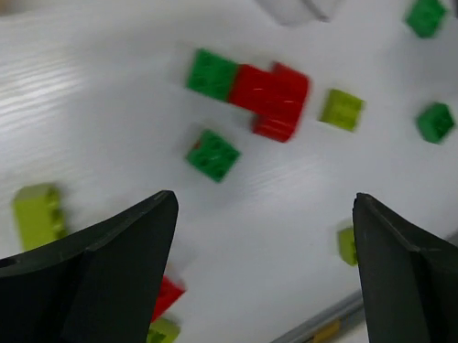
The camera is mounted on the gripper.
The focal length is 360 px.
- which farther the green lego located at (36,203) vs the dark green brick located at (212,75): the dark green brick
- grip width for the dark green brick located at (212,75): 0.032 m
